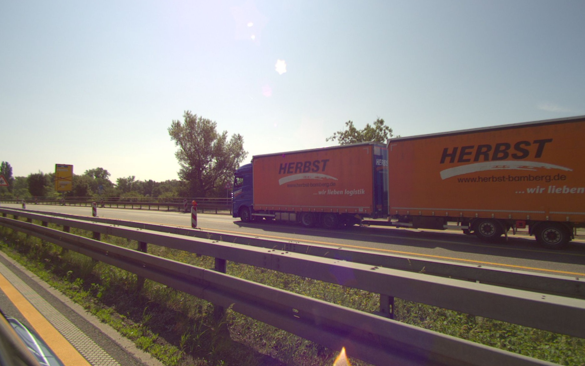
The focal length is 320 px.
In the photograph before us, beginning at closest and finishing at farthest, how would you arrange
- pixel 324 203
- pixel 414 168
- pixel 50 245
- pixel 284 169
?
pixel 50 245, pixel 414 168, pixel 324 203, pixel 284 169

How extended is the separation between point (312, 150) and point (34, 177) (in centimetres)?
8136

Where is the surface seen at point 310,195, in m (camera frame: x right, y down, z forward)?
(0.94, 0.63, 16.44)

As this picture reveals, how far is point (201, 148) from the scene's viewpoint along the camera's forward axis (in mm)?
41260

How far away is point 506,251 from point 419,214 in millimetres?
5098

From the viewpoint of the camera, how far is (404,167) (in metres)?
13.8

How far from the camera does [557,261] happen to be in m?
8.66

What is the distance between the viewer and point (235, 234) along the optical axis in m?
15.2

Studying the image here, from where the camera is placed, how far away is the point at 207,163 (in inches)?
1543

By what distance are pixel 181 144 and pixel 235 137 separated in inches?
275

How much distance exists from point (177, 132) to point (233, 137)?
735cm

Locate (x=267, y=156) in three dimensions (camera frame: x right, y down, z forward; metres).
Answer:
(-1.42, -1.50, 18.38)

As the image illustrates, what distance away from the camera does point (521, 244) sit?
1096 centimetres

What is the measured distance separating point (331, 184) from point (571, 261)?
29.7ft

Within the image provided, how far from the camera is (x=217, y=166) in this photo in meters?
37.5

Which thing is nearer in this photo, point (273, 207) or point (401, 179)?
point (401, 179)

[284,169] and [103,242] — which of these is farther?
[284,169]

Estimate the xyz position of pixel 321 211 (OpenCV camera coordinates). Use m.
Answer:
(1.45, 1.39, 16.01)

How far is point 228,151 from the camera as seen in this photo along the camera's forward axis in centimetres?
3885

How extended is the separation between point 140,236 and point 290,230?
797 centimetres

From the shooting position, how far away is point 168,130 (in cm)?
4112

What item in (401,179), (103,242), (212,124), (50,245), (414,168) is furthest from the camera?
(212,124)

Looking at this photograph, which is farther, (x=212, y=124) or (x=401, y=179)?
(x=212, y=124)
